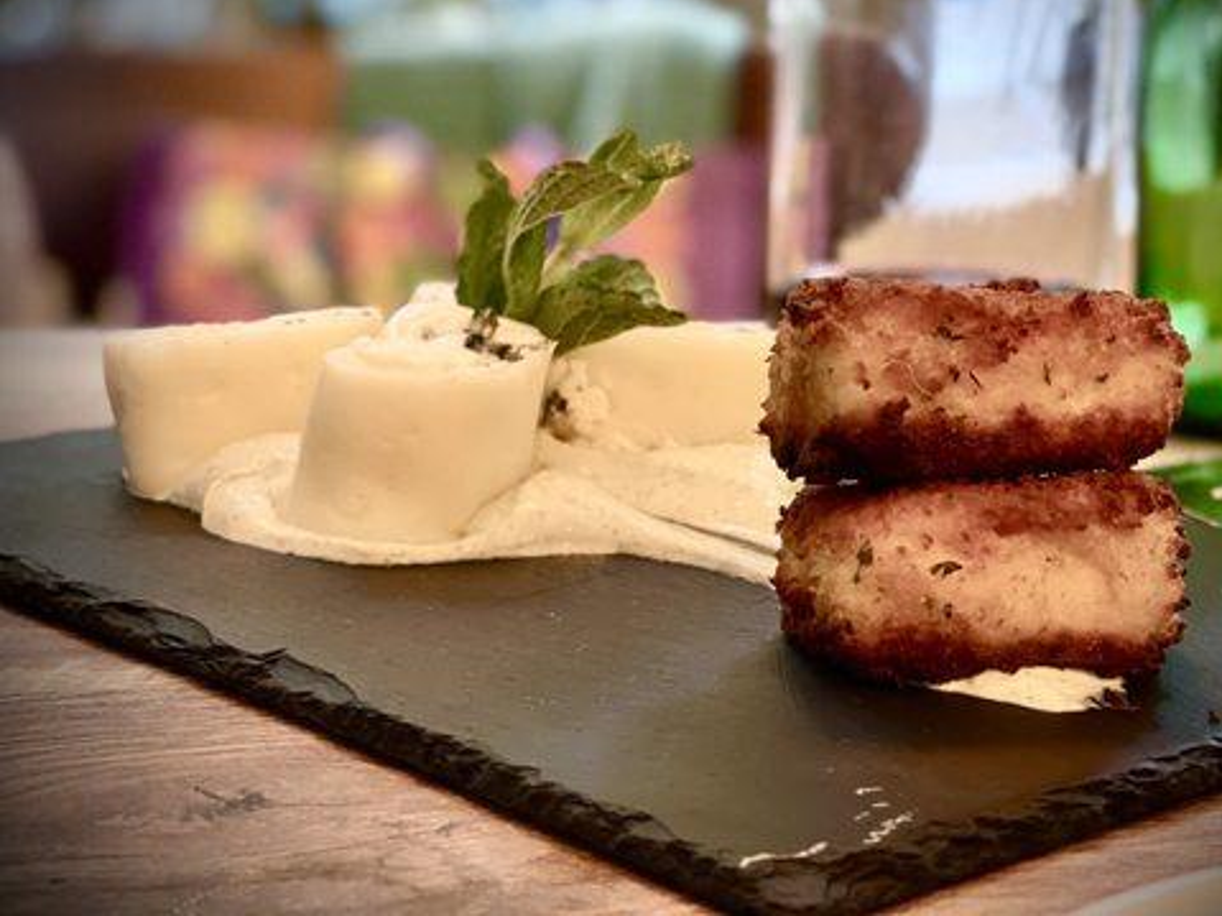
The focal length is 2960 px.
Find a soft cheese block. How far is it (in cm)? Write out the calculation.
Location: (215, 386)
Opposite edges: (118, 432), (378, 315)
Span in the image = √((378 − 118)² + (432 − 315)²) = 285 px
True span ≈ 4.6 cm
Distance from the camera = focal length × true span ÷ span in the image = 2960 × 4.6 ÷ 285 = 47.8 cm
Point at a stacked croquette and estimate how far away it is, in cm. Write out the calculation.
Location: (975, 478)
Opposite edges: (776, 345), (1179, 611)
Span in the image = √((1179 − 776)² + (611 − 345)²) = 483 px
True span ≈ 6.2 cm
Distance from the camera = focal length × true span ÷ span in the image = 2960 × 6.2 ÷ 483 = 38.0 cm
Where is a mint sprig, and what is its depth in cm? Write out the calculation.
Location: (580, 225)
Opposite edges: (478, 310), (687, 151)
Span in the image = √((687 − 478)² + (310 − 151)²) = 263 px
True span ≈ 4.1 cm
Distance from the camera = focal length × true span ÷ span in the image = 2960 × 4.1 ÷ 263 = 46.1 cm
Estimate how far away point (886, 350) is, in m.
0.378
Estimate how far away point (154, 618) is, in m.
0.401
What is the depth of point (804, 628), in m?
0.387
